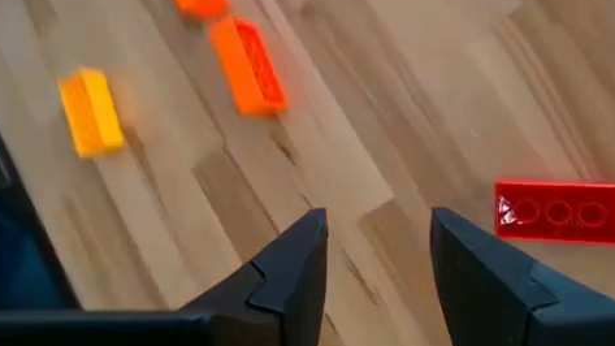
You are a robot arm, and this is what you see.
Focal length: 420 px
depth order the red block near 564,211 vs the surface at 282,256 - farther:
red block near 564,211
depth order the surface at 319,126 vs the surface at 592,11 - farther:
surface at 319,126
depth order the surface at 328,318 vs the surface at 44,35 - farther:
surface at 44,35
